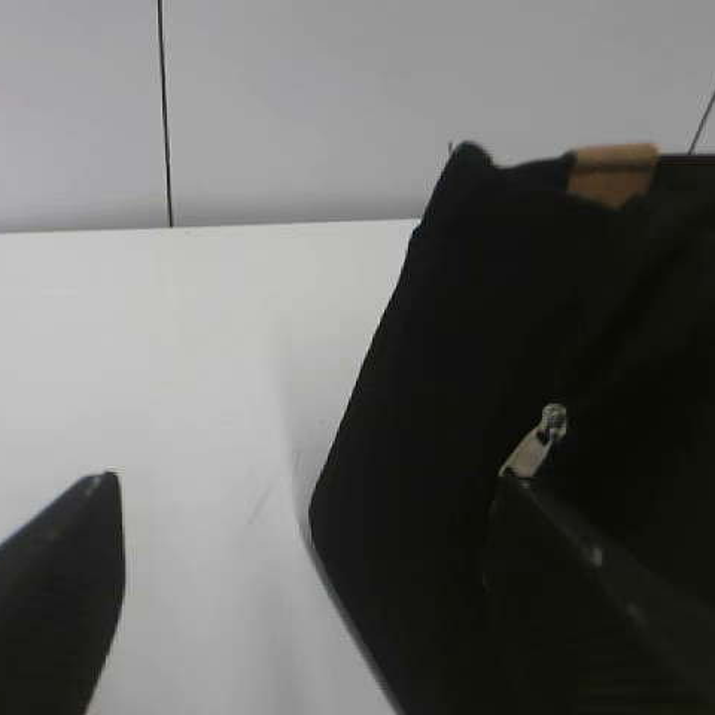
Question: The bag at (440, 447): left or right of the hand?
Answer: Right

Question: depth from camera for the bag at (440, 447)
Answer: Roughly 21.4 centimetres

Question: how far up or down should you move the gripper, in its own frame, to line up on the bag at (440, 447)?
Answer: Down: 3.5 centimetres

